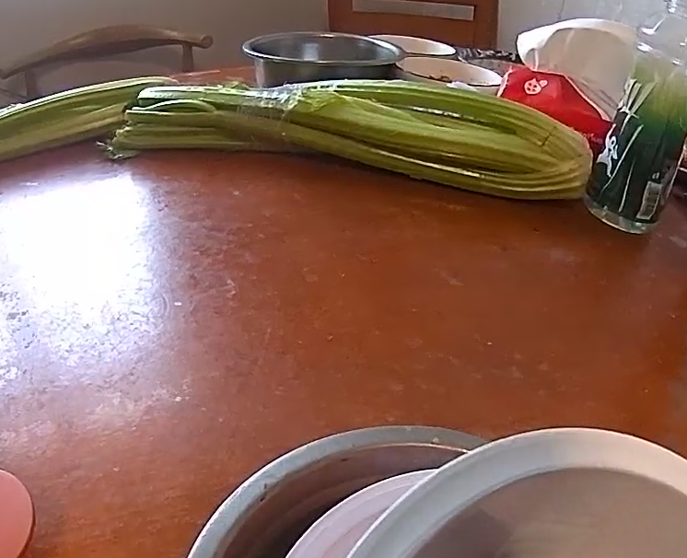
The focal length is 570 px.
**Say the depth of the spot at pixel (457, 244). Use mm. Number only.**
374

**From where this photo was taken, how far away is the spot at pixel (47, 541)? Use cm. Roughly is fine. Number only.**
18

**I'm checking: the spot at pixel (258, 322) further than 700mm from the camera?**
nope

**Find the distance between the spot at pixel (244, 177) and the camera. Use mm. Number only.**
436

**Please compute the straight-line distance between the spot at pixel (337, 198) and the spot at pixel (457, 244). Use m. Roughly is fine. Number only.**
0.09

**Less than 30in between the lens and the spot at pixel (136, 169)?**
yep

